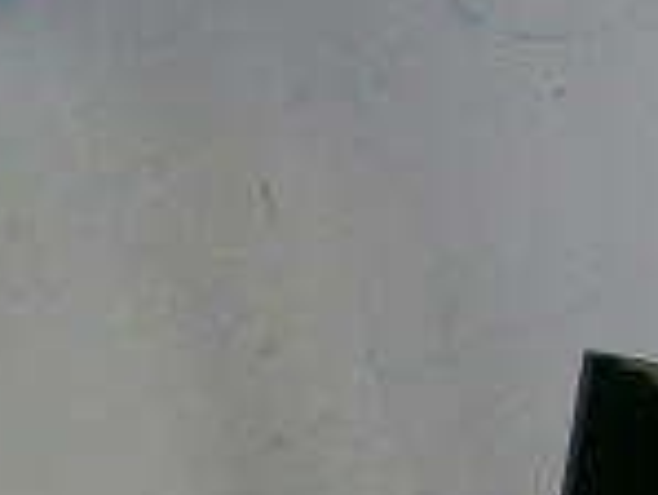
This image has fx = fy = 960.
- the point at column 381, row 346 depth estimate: 28.4 cm
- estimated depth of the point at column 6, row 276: 25.8 cm
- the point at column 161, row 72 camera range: 26.6 cm
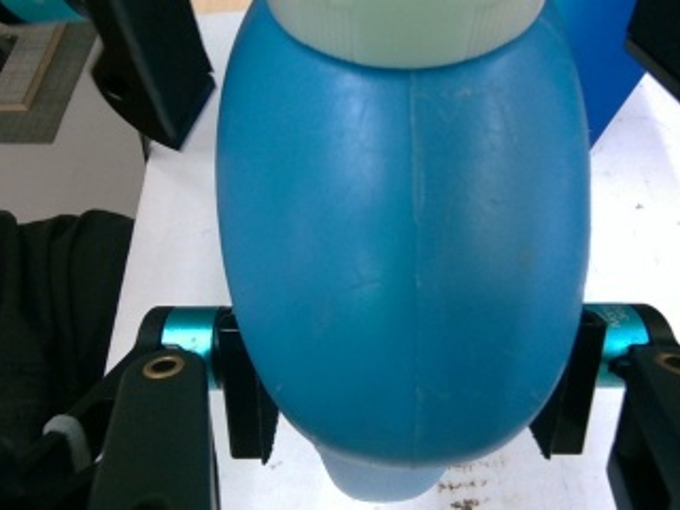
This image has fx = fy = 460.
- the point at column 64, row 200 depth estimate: 127.2 cm
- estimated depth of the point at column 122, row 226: 44.2 cm
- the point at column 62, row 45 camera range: 158.5 cm
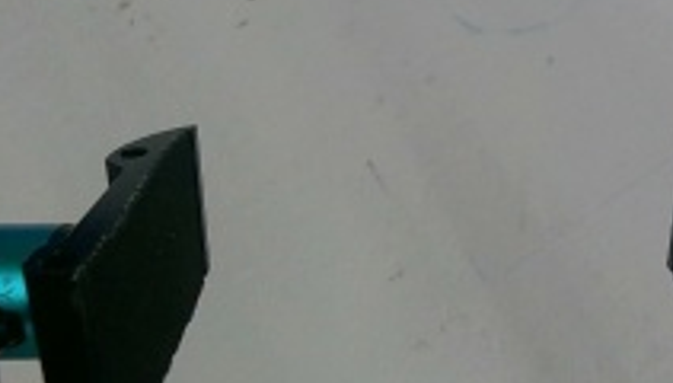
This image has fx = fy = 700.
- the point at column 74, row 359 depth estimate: 7.0 cm
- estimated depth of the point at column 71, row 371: 7.0 cm
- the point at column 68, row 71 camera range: 30.9 cm
